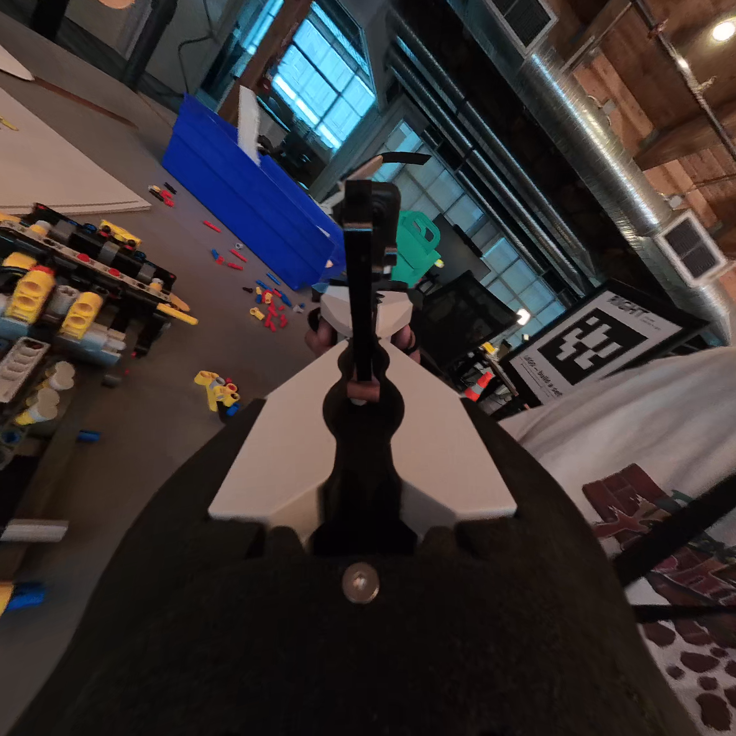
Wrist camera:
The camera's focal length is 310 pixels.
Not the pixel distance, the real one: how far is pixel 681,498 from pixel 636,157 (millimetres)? around 4641 millimetres
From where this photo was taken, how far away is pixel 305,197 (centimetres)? around 62.8 centimetres
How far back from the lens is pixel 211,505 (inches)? around 2.6 inches
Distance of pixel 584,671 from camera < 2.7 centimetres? no
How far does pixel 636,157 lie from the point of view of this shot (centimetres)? around 326.4 centimetres
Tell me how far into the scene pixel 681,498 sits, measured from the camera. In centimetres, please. around 21.3 centimetres
